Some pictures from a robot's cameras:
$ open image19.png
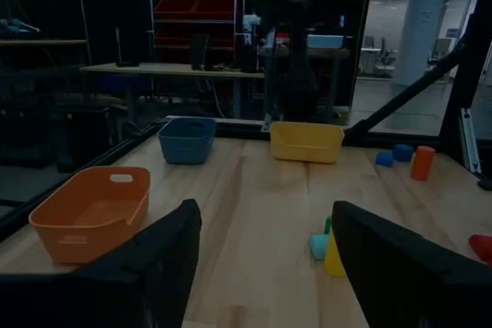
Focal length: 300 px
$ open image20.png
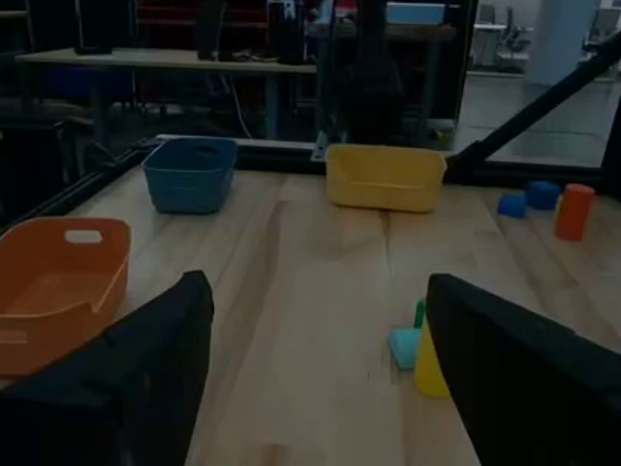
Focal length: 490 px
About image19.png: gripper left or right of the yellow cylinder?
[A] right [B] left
B
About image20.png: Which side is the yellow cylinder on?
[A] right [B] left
A
